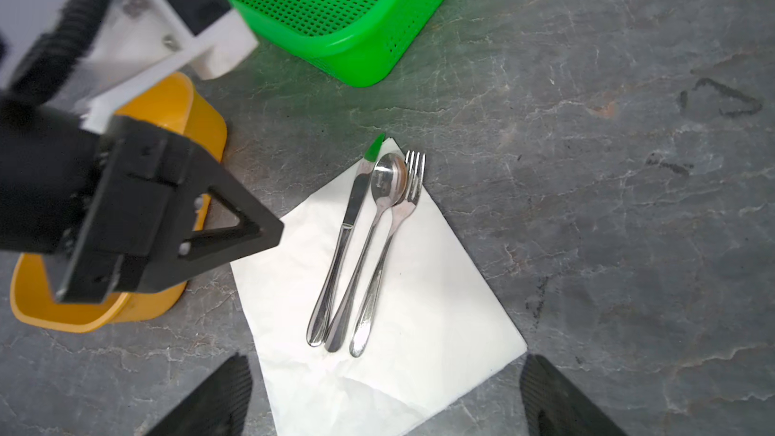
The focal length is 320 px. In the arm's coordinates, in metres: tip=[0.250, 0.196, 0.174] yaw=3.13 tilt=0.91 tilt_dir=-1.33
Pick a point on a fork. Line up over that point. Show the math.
Fork: pixel (403, 209)
Spot straight below the gripper: (447, 350)
Gap right in the image ≈ -0.029 m
Gap up in the image ≈ 0.106 m
Image right, in the arm's axes = (cos(yaw), sin(yaw)) = (cos(3.13), sin(3.13)) = (-1.000, 0.012)
Image up, in the arm's axes = (-sin(yaw), cos(yaw)) = (-0.012, -1.000)
Move = gap right * image right + gap up * image up = -0.029 * (-1.000, 0.012) + 0.106 * (-0.012, -1.000) = (0.028, -0.106) m
Goal = tip + move = (0.250, 0.196) + (0.028, -0.106) = (0.278, 0.090) m
Length of the move = sqrt(0.028^2 + (-0.106)^2) = 0.110 m
Lined up before moving (within 0.02 m)? 0.110 >= 0.02, so no
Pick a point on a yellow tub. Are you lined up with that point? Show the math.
Yellow tub: pixel (192, 118)
Spot straight below the gripper: (447, 350)
Gap right in the image ≈ -0.226 m
Gap up in the image ≈ 0.195 m
Image right, in the arm's axes = (cos(yaw), sin(yaw)) = (cos(3.13), sin(3.13)) = (-1.000, 0.012)
Image up, in the arm's axes = (-sin(yaw), cos(yaw)) = (-0.012, -1.000)
Move = gap right * image right + gap up * image up = -0.226 * (-1.000, 0.012) + 0.195 * (-0.012, -1.000) = (0.224, -0.198) m
Goal = tip + move = (0.250, 0.196) + (0.224, -0.198) = (0.474, -0.002) m
Length of the move = sqrt(0.224^2 + (-0.198)^2) = 0.299 m
Lined up (within 0.02 m)? 0.299 >= 0.02, so no
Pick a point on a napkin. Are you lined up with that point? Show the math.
Napkin: pixel (347, 404)
Spot straight below the gripper: (447, 350)
Gap right in the image ≈ -0.078 m
Gap up in the image ≈ -0.035 m
Image right, in the arm's axes = (cos(yaw), sin(yaw)) = (cos(3.13), sin(3.13)) = (-1.000, 0.012)
Image up, in the arm's axes = (-sin(yaw), cos(yaw)) = (-0.012, -1.000)
Move = gap right * image right + gap up * image up = -0.078 * (-1.000, 0.012) + (-0.035) * (-0.012, -1.000) = (0.078, 0.034) m
Goal = tip + move = (0.250, 0.196) + (0.078, 0.034) = (0.328, 0.230) m
Length of the move = sqrt(0.078^2 + 0.034^2) = 0.085 m
Lined up (within 0.02 m)? 0.085 >= 0.02, so no
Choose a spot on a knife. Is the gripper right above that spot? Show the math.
Knife: pixel (318, 327)
Spot straight below the gripper: (447, 350)
Gap right in the image ≈ -0.105 m
Gap up in the image ≈ 0.016 m
Image right, in the arm's axes = (cos(yaw), sin(yaw)) = (cos(3.13), sin(3.13)) = (-1.000, 0.012)
Image up, in the arm's axes = (-sin(yaw), cos(yaw)) = (-0.012, -1.000)
Move = gap right * image right + gap up * image up = -0.105 * (-1.000, 0.012) + 0.016 * (-0.012, -1.000) = (0.105, -0.017) m
Goal = tip + move = (0.250, 0.196) + (0.105, -0.017) = (0.355, 0.179) m
Length of the move = sqrt(0.105^2 + (-0.017)^2) = 0.106 m
Lined up (within 0.02 m)? 0.106 >= 0.02, so no
